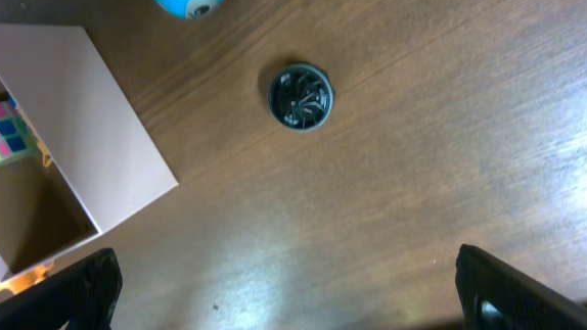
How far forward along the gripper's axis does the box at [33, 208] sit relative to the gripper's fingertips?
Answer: 25.0 cm
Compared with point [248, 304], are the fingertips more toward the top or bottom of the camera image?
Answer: top
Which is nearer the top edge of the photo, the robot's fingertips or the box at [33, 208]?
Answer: the box at [33, 208]
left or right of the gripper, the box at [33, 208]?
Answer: left
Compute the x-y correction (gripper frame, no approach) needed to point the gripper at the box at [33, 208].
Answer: left: 29.5 cm and down: 16.0 cm
